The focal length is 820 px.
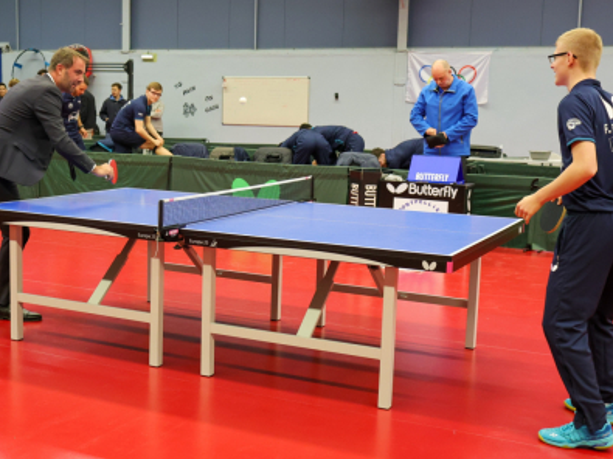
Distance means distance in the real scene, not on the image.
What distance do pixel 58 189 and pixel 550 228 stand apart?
7215mm

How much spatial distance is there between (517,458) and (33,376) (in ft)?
8.06

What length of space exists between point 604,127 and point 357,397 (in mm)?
1759

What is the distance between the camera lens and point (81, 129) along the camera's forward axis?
14500 millimetres

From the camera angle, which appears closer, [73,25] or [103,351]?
[103,351]

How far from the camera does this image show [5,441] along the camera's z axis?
3.41 metres

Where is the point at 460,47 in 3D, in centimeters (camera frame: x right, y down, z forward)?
(248, -295, 1349)

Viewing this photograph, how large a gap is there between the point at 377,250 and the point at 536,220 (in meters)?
5.32

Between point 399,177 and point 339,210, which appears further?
point 399,177

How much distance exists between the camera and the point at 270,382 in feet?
14.3

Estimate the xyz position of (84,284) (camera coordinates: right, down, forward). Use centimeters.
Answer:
(-176, 44, 637)

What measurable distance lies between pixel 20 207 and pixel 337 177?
499 centimetres

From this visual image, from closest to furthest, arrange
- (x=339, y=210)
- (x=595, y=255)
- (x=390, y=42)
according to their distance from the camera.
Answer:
(x=595, y=255)
(x=339, y=210)
(x=390, y=42)

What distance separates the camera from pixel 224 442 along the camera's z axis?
3.52 meters

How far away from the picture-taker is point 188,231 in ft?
13.8

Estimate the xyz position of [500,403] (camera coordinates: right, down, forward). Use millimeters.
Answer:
(970, 877, 4180)

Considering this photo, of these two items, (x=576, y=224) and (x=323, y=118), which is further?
(x=323, y=118)

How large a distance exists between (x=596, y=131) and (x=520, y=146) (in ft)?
33.3

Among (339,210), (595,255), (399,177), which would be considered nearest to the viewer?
(595,255)

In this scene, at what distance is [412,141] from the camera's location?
33.3 feet

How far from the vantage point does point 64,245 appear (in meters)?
8.07

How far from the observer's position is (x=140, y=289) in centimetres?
625

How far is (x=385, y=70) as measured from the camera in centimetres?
1389
